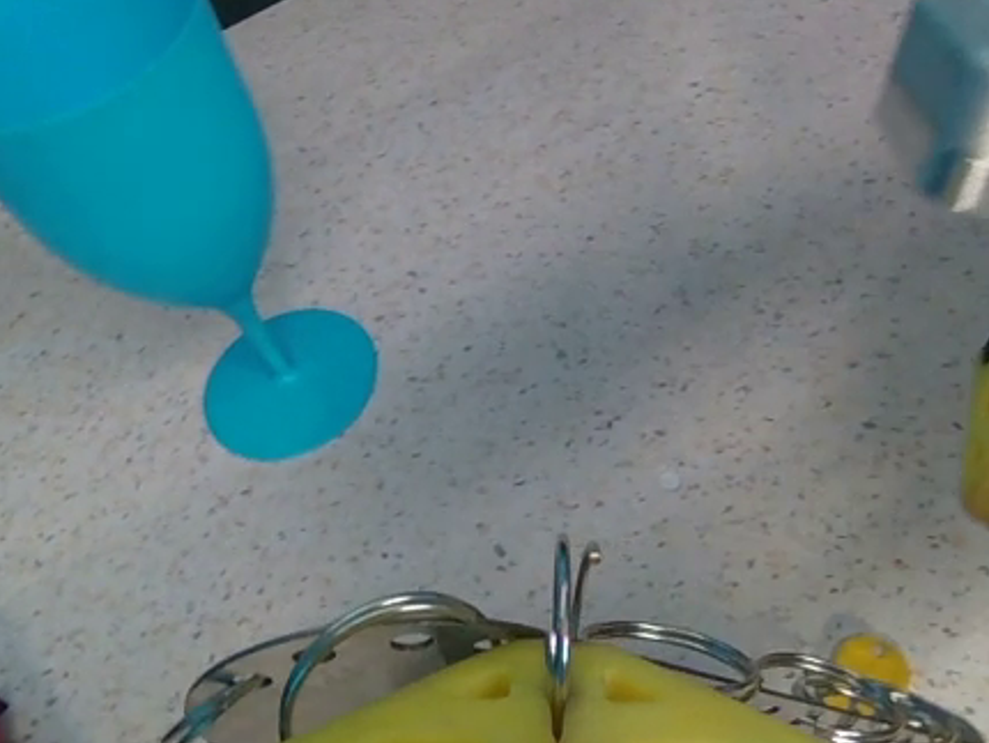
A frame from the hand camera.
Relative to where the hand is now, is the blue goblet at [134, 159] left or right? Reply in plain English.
For alignment with the blue goblet at [134, 159], the direction of travel is left.
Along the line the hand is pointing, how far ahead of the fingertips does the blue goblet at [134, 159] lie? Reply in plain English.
The remaining forward travel before the fingers are even with the blue goblet at [134, 159] is 0.16m.
